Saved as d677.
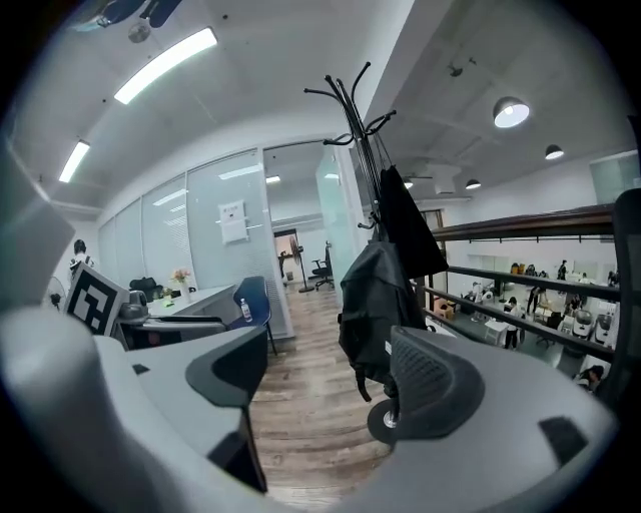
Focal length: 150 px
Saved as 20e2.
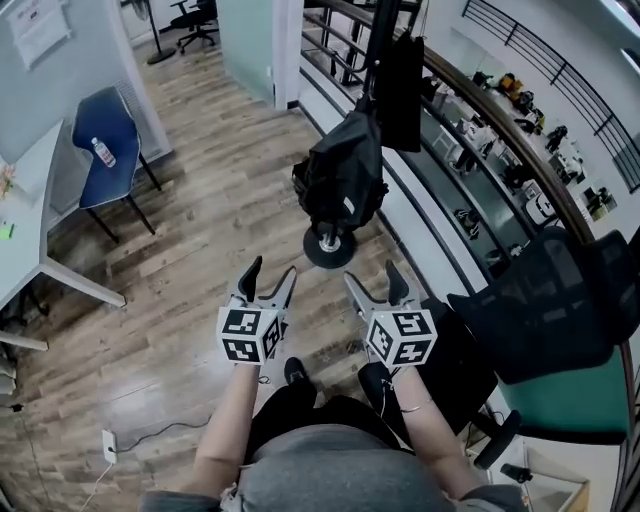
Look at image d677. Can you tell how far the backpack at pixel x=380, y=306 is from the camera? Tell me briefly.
0.37 m or so.
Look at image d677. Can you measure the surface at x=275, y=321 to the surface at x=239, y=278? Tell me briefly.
0.66 m
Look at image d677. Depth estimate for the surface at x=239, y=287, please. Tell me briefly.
Around 1.45 m.
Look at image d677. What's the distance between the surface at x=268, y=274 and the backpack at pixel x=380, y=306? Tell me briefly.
They're about 1.48 m apart.
